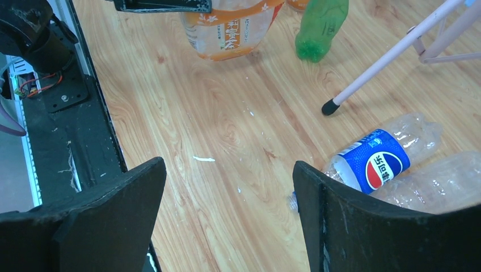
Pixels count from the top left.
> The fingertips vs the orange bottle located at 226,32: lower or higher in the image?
Lower
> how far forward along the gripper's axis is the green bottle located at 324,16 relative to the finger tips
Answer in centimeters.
About 27 cm
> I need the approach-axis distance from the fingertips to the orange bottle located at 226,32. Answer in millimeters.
About 197 mm
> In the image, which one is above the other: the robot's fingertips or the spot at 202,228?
The robot's fingertips
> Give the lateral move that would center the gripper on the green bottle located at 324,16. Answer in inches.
Right by 5 in
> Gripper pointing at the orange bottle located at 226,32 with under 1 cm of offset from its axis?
Nope
